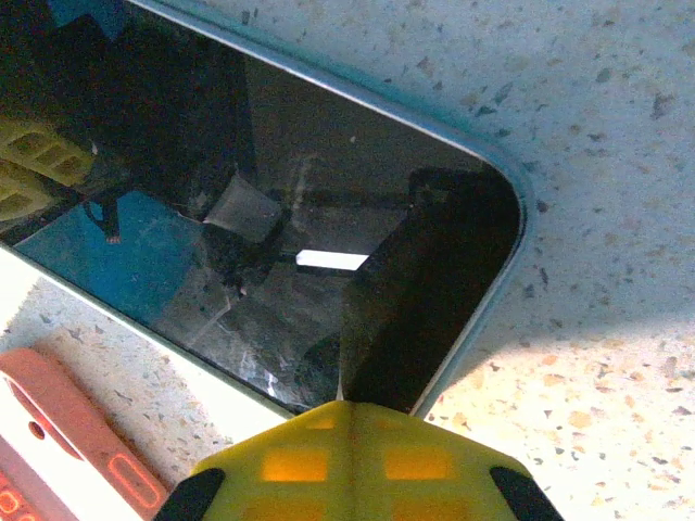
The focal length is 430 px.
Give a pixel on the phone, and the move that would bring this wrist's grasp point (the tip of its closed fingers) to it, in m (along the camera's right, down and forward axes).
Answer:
[272, 206], offset (-0.017, -0.047, -0.004)

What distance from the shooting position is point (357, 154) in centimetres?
7.8

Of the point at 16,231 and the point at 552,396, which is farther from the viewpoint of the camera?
the point at 16,231

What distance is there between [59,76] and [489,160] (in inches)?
3.87

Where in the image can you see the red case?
[60, 433]

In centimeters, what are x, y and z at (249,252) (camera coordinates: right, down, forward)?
(-2.2, -0.3, 9.5)

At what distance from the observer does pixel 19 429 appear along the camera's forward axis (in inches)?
5.81

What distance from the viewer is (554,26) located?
0.222ft

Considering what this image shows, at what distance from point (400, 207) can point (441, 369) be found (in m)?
0.034

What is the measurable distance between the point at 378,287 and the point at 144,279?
0.204 feet

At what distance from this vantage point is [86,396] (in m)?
0.134

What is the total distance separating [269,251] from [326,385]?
3.4 cm

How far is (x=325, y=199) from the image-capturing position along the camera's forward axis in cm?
8.4

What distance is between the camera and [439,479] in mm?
61

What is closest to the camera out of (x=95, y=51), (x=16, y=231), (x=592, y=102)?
(x=592, y=102)

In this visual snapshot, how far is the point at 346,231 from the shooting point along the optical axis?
0.276ft

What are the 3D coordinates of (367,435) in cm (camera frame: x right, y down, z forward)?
(0.3, 3.0, 7.3)

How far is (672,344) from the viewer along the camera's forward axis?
77mm

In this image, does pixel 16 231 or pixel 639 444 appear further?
pixel 16 231
